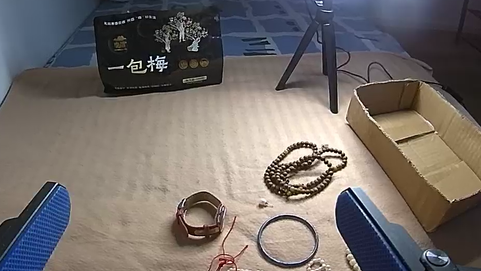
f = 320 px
Question: Which side of the empty cardboard box near (428, 150) do I nudge, left or right, so it ends up farther from the middle of the image?
Answer: Left

Question: To nest the tripod near (327, 35) onto the watch near (200, 219), which horizontal direction must the tripod near (327, 35) move as the camera sees it: left or right?
Answer: Left

Question: If the wrist turned the camera toward the empty cardboard box near (428, 150), would it be turning left or right?
Answer: Right

